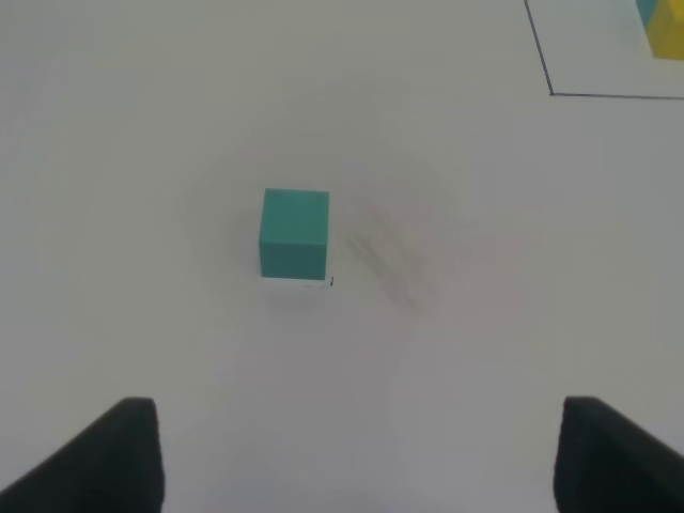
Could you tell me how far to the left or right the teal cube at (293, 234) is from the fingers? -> 34 millimetres to the left
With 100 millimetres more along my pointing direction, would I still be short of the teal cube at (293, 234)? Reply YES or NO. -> YES
